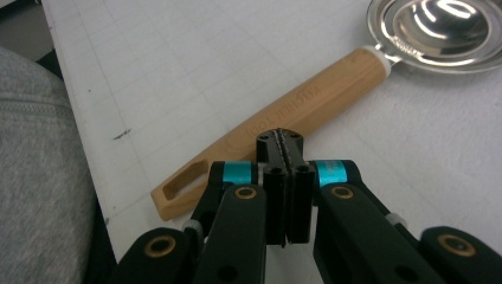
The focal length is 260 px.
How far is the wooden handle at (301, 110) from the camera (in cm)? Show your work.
Actual size ≈ 12.6 cm
Opposite edges: (155, 205), (384, 58)
Apparent size = √((384 − 155)² + (205 − 58)²) = 272 px
Depth = focal length × actual size / apparent size = 260 × 12.6 / 272 = 12.0 cm
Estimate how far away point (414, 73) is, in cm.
12.9
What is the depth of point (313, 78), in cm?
12.8
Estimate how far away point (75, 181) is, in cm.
22.8
